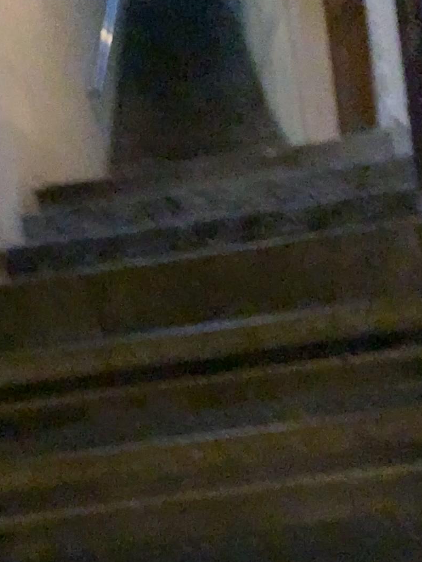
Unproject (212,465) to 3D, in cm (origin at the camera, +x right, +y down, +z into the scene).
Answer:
(0, 32, 144)

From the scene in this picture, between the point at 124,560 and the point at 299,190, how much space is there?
254 cm

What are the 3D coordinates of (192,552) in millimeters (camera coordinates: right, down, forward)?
(-31, 458, 1401)

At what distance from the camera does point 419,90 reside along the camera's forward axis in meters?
3.65

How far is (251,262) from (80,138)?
303 centimetres

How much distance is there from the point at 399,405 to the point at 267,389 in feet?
0.95

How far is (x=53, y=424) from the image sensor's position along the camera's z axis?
1869mm

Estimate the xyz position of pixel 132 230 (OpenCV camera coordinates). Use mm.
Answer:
(-334, -215, 3650)

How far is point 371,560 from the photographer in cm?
132

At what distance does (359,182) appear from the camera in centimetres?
368

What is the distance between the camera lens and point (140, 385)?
1.76 metres

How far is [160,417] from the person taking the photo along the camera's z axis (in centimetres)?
182

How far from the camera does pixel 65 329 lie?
6.57ft

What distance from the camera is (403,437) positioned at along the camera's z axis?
57.7 inches

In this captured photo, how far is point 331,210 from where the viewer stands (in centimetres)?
341
